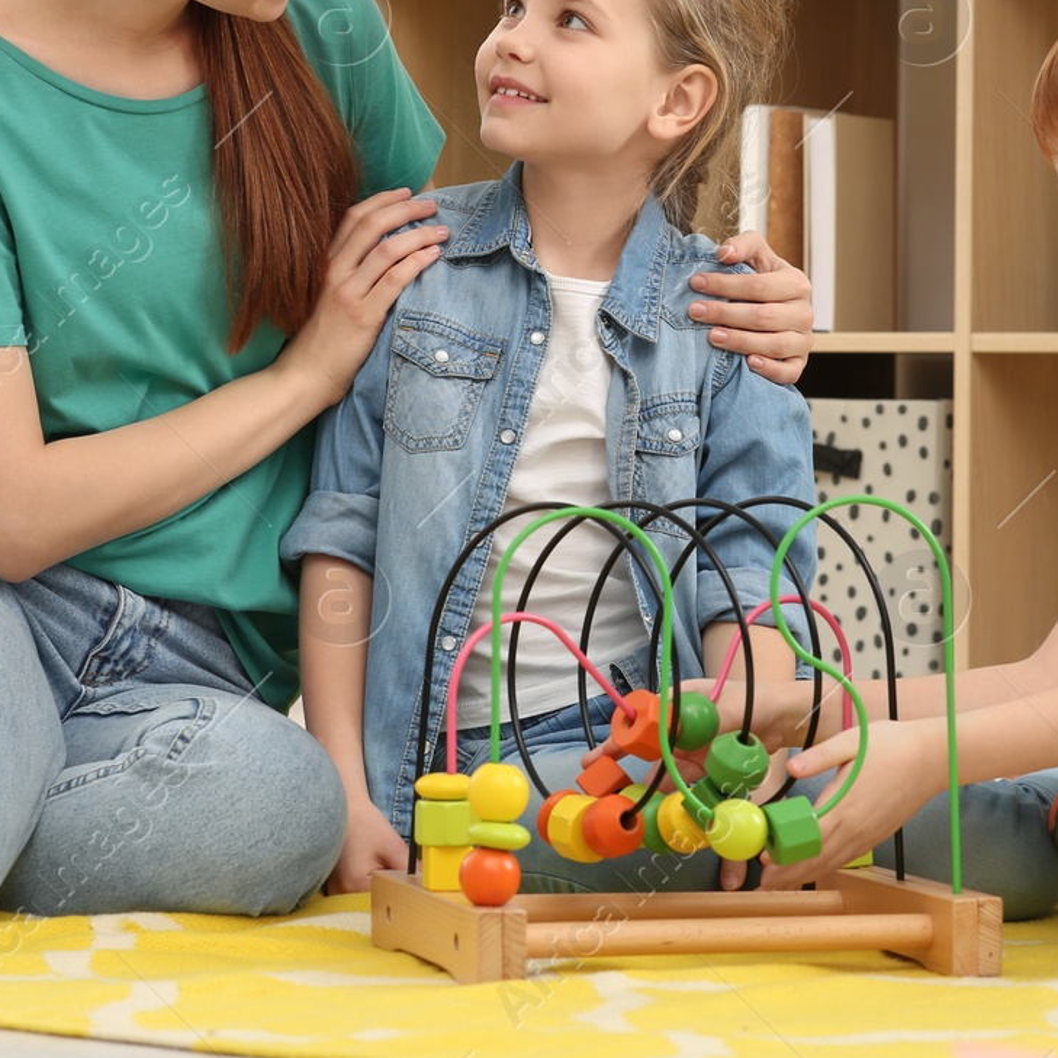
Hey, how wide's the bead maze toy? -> 0.34 m
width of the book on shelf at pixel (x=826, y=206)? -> 0.16 m
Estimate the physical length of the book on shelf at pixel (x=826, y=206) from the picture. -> 0.24 m
